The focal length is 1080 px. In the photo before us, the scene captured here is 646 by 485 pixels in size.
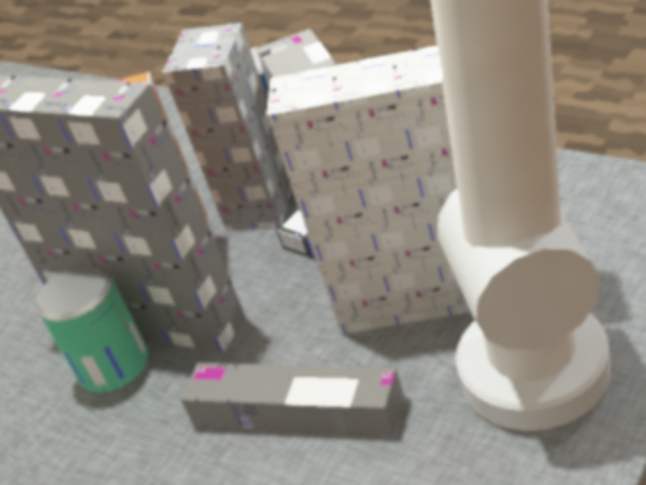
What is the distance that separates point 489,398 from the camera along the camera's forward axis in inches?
36.08

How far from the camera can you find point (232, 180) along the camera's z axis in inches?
46.94

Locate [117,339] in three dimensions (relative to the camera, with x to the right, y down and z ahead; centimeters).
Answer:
(-19.6, 9.4, 105.8)

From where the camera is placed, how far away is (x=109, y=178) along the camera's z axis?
975 mm

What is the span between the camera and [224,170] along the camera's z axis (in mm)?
1185

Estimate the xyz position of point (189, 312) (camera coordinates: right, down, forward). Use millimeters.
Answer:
(-129, 69, 1067)

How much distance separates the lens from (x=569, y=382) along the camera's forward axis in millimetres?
905

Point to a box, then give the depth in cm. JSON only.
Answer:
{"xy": [372, 184], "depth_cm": 95.0}

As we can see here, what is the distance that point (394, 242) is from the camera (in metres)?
0.992

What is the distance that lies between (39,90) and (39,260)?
8.01 inches

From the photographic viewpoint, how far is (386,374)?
96.1 centimetres

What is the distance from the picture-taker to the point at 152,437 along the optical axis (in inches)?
40.49
